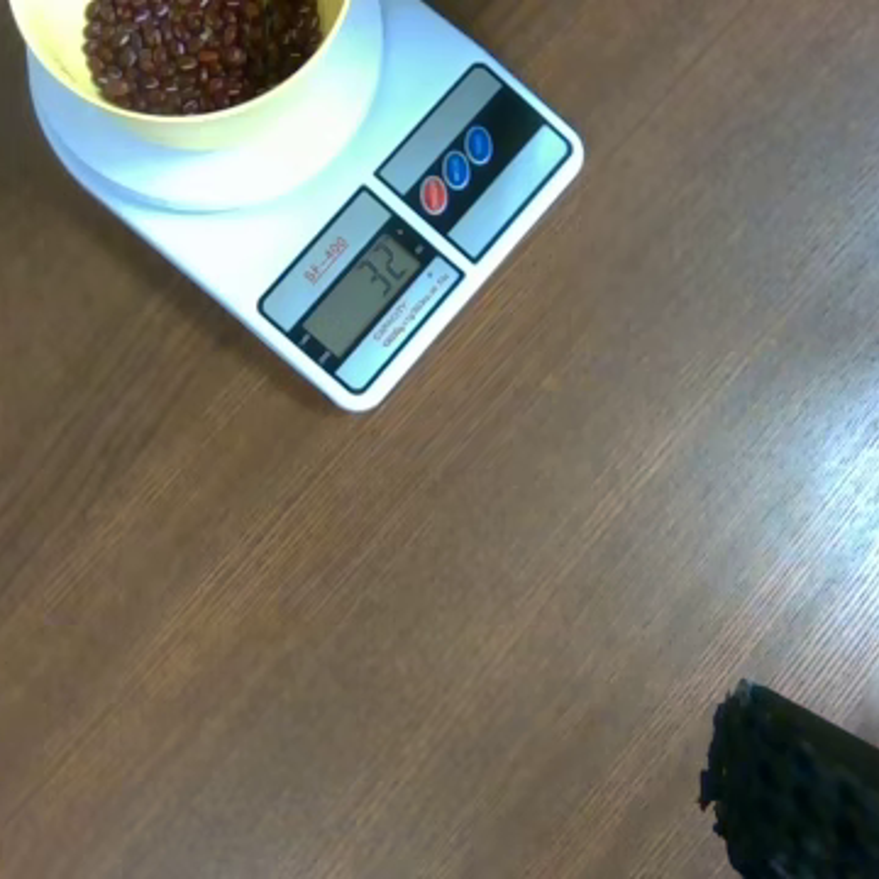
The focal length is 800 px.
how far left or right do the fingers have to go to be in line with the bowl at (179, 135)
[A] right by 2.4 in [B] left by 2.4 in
B
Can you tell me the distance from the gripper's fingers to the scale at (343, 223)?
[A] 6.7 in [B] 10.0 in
B
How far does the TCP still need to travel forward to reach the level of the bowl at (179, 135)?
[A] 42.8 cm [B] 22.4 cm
B
